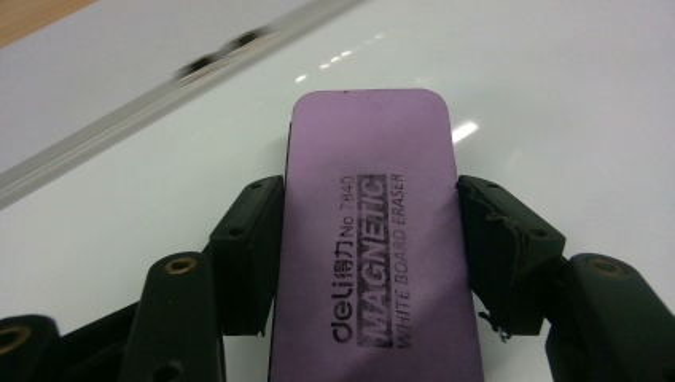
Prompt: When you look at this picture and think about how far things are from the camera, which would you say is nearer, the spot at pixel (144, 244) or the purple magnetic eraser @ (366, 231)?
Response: purple magnetic eraser @ (366, 231)

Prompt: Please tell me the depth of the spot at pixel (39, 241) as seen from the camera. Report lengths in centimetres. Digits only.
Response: 14.2

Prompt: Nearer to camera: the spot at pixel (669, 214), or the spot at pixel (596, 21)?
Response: spot at pixel (669, 214)

